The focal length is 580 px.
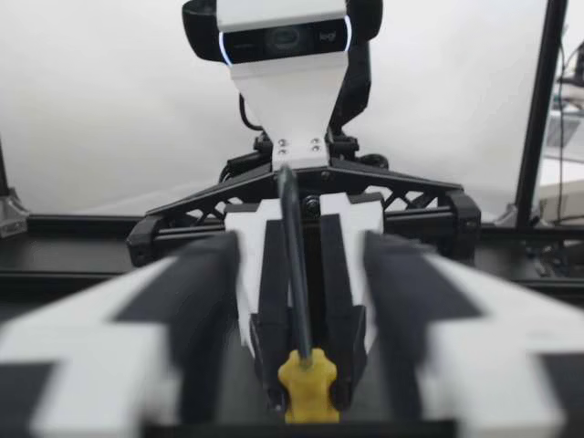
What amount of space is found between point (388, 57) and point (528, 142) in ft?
0.722

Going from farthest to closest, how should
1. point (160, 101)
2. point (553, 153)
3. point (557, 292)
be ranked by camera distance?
1. point (553, 153)
2. point (160, 101)
3. point (557, 292)

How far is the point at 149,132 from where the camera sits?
0.813m

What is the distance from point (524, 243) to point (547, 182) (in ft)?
0.617

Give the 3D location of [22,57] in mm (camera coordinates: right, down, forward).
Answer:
(-373, -207, 753)

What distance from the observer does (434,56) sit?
0.771m

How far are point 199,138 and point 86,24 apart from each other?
0.670ft

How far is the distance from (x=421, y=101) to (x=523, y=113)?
136 mm

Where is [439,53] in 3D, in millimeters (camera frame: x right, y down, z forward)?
(170, -215, 768)

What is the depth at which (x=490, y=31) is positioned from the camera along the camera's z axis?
745 millimetres

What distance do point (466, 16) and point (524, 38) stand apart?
0.078m

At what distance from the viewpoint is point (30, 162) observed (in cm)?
80.7

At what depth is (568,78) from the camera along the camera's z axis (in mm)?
1882

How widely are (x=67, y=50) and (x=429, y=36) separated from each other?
47.2cm

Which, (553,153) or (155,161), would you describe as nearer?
(155,161)

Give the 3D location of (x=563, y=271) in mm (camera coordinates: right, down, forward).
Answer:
(316, 69, 727)

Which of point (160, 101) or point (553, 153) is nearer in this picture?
point (160, 101)

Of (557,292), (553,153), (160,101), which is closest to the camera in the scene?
(557,292)

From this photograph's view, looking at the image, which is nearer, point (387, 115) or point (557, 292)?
point (557, 292)

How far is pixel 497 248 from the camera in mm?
770

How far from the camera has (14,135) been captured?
0.789m

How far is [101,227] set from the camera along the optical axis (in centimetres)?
79.7

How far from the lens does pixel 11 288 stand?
2.114ft
